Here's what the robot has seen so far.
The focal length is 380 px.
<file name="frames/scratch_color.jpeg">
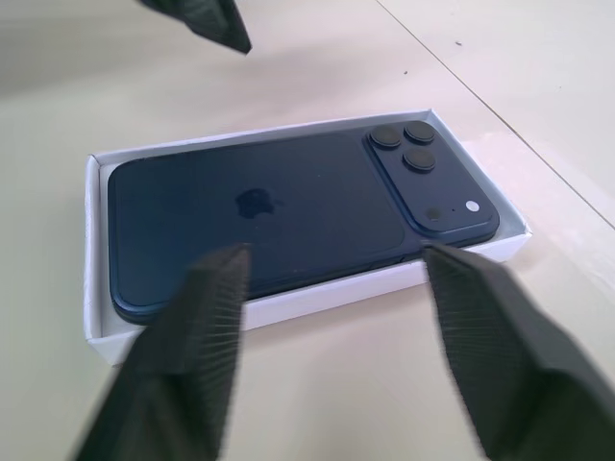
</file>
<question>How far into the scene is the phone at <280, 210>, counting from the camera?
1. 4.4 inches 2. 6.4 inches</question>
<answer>2. 6.4 inches</answer>
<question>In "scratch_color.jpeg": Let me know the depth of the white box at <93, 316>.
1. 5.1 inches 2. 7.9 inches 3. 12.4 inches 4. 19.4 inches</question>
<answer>1. 5.1 inches</answer>
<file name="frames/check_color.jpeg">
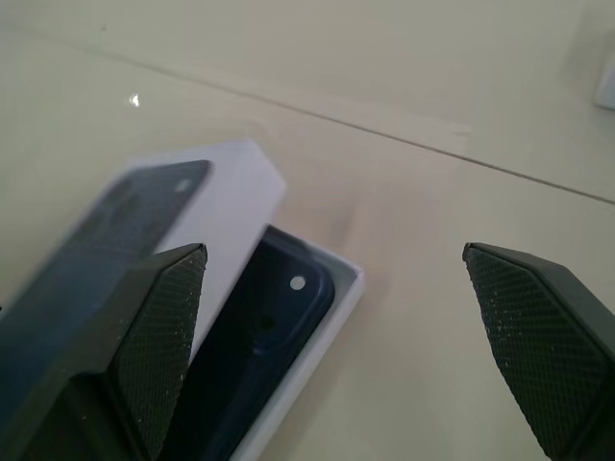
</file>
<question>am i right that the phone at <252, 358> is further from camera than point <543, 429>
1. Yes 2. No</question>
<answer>1. Yes</answer>
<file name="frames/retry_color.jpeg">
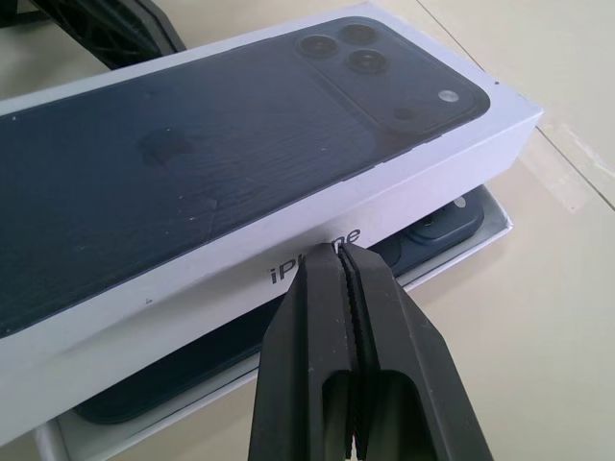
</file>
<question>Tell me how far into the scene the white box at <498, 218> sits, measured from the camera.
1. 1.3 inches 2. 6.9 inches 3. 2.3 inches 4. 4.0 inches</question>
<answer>2. 6.9 inches</answer>
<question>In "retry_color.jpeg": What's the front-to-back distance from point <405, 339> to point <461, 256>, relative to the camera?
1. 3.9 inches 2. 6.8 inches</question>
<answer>1. 3.9 inches</answer>
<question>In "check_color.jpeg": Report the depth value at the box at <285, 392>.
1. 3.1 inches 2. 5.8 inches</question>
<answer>2. 5.8 inches</answer>
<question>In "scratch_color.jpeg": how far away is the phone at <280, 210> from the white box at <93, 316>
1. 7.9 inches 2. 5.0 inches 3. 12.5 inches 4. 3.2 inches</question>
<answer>4. 3.2 inches</answer>
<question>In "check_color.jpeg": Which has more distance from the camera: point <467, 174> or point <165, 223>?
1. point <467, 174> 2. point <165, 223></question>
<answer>1. point <467, 174></answer>
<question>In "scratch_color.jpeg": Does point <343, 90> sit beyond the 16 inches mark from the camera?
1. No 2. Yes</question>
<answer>1. No</answer>
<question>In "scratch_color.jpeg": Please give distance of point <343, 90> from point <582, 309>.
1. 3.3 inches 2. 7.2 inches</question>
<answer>2. 7.2 inches</answer>
